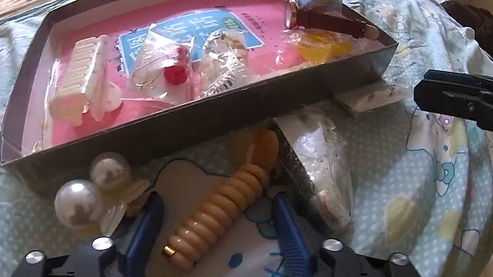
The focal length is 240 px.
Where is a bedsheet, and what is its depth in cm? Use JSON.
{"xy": [412, 188], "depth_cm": 11.0}
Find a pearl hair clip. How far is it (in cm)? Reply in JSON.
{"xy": [95, 196], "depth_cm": 9.2}
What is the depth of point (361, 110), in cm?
14.3
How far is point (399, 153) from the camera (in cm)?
13.6
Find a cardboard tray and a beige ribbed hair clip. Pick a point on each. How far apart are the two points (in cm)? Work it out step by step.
Cardboard tray: pixel (154, 141), depth ~ 11.9 cm
Beige ribbed hair clip: pixel (217, 207), depth ~ 10.6 cm
Offset in the image plane ~ 4.3 cm
Depth offset = 11.9 - 10.6 = 1.3 cm
Distance = sqrt(offset in the image plane**2 + depth offset**2) = sqrt(4.3**2 + 1.3**2) = 4.5 cm
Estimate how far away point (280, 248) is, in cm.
10.2
